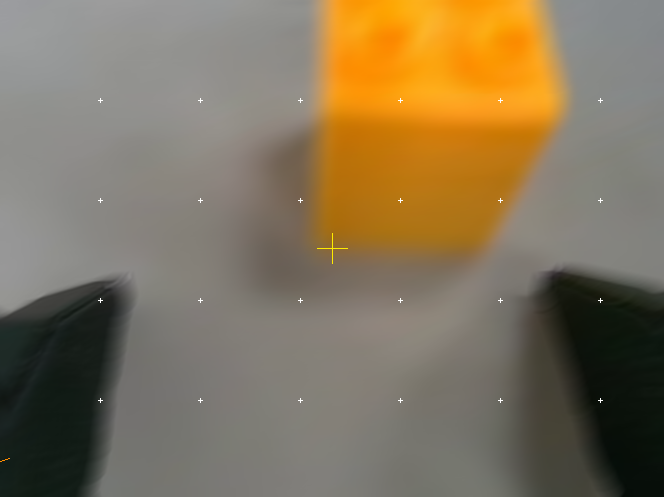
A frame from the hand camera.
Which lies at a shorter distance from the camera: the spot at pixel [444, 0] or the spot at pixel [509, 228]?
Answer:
the spot at pixel [444, 0]
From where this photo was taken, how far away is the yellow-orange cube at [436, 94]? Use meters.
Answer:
0.08 meters
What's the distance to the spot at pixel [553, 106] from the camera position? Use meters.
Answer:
0.08 meters
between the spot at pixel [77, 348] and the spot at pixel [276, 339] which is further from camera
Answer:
the spot at pixel [276, 339]
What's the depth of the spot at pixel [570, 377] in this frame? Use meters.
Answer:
0.10 meters
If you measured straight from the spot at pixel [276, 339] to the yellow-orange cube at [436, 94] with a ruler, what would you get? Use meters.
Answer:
0.04 meters
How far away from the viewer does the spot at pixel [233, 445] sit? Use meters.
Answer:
0.09 meters
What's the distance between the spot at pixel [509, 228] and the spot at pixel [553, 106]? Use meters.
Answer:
0.03 meters
